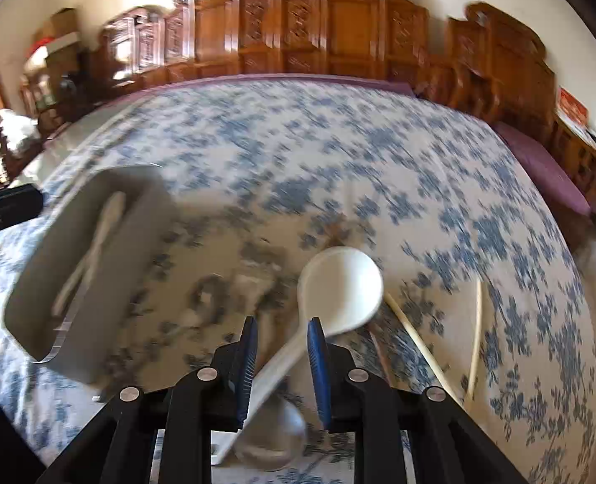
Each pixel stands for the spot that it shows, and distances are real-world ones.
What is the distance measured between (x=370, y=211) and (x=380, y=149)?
0.135 m

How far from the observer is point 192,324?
0.171 m

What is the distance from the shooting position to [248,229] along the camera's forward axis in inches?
9.09

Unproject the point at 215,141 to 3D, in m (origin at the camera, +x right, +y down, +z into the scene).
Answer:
(-0.120, -0.151, 0.349)

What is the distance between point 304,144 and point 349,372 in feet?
1.015

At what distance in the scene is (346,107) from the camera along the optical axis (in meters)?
0.435

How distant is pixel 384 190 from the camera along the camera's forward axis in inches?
10.64

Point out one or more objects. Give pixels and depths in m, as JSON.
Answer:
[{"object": "tray", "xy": [75, 349], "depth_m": 0.113}, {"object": "metal spoon", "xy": [271, 436], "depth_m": 0.121}]

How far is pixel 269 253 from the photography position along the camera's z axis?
0.699 feet

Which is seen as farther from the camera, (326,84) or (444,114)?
(326,84)

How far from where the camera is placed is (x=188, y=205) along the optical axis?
10.09 inches

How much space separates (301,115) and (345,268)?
0.328 metres

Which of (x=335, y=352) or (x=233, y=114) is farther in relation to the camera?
(x=233, y=114)

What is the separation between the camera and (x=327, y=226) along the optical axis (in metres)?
0.233

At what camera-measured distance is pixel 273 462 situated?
10.9 centimetres

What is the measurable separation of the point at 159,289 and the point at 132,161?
0.881ft

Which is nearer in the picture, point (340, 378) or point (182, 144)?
point (340, 378)

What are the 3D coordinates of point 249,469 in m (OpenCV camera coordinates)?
(-0.027, 0.135, 0.107)
